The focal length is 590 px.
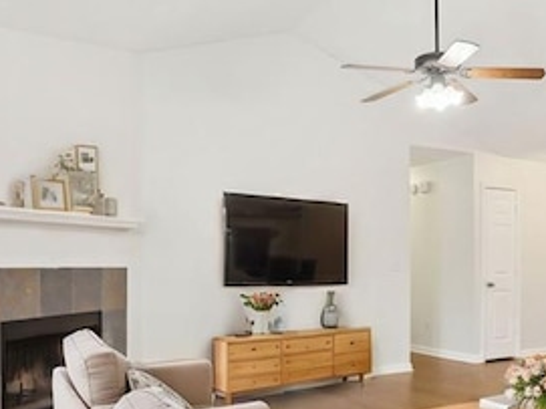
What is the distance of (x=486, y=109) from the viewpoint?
6.24m

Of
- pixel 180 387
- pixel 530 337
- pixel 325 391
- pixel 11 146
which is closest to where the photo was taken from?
pixel 180 387

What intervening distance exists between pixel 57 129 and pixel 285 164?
2027 mm

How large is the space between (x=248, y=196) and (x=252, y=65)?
121 centimetres

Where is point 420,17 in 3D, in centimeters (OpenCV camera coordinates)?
(127, -157, 509)

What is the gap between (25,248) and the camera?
4317 millimetres

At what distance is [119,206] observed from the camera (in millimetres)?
4894

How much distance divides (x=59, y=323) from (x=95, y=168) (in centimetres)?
118

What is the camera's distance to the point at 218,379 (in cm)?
499

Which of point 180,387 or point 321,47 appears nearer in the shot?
point 180,387

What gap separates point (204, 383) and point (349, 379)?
2895mm

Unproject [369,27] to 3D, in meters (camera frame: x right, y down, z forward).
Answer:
(0.90, -1.57, 5.44)

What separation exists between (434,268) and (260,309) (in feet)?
11.1

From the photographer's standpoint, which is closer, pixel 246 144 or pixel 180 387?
pixel 180 387

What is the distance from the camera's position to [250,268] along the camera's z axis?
5.42 meters

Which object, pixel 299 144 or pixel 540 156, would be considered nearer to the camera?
pixel 299 144

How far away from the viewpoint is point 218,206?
5.35m

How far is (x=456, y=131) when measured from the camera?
22.0 feet

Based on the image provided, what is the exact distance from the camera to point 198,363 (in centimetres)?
332

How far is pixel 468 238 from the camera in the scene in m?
7.17

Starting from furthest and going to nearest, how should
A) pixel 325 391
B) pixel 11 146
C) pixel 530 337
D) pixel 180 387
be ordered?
pixel 530 337, pixel 325 391, pixel 11 146, pixel 180 387

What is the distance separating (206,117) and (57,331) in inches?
84.0

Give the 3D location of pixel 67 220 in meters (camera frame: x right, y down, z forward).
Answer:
(-1.42, 0.14, 4.43)
